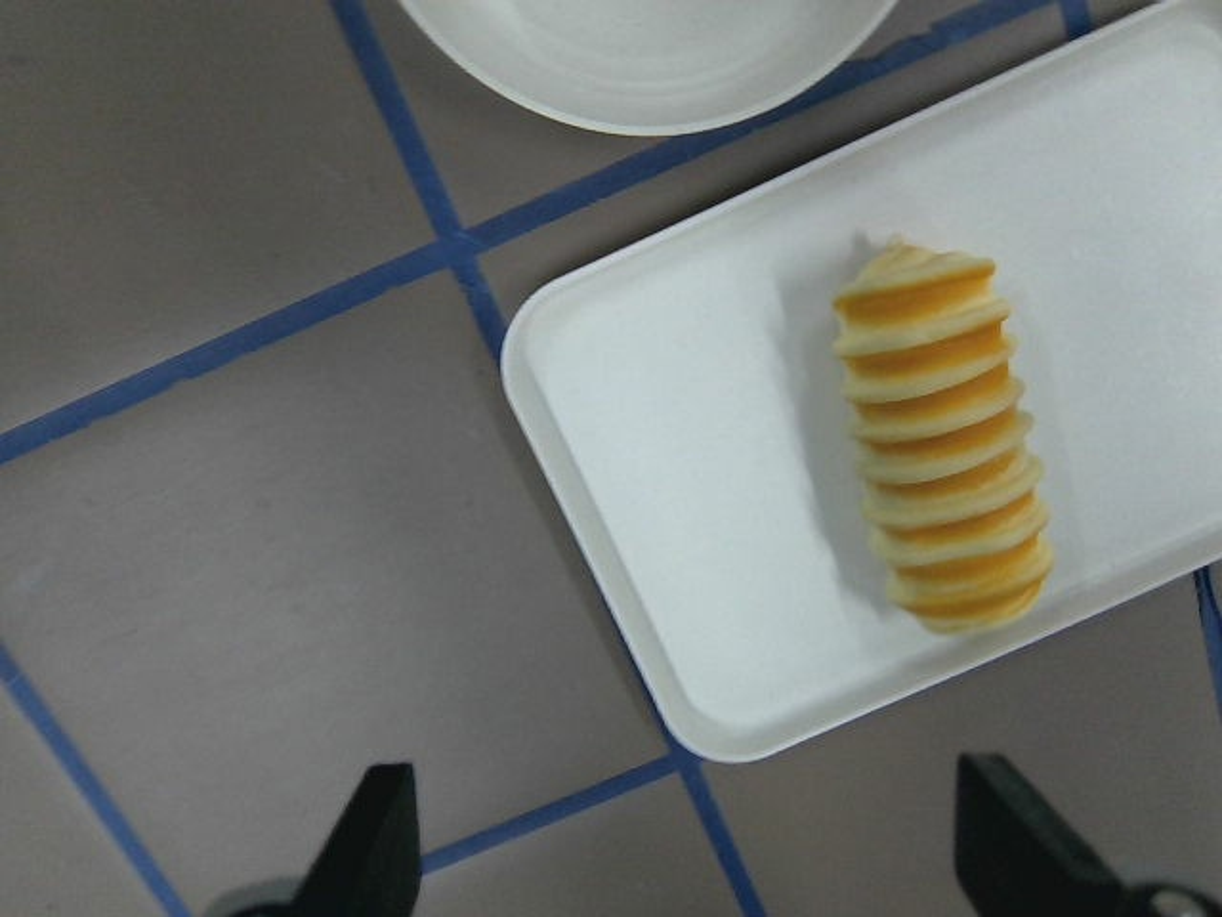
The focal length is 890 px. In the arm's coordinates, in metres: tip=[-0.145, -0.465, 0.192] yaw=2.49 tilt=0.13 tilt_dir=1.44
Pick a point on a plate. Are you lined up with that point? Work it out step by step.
Plate: at (673, 371)
Spot straight below the gripper: (611, 489)
Error right in the image ≈ 0.026 m
Error up in the image ≈ 0.047 m
Image right, in the arm's axes = (cos(yaw), sin(yaw)) = (cos(2.49), sin(2.49)) = (-0.795, 0.606)
Image up, in the arm's axes = (-sin(yaw), cos(yaw)) = (-0.606, -0.795)
Move = error right * image right + error up * image up = 0.026 * (-0.795, 0.606) + 0.047 * (-0.606, -0.795) = (-0.049, -0.022) m
Target = tip + move = (-0.145, -0.465) + (-0.049, -0.022) = (-0.194, -0.487) m
Length of the move = sqrt((-0.049)^2 + (-0.022)^2) = 0.054 m
Lined up (within 0.02 m)? 0.054 >= 0.02, so no
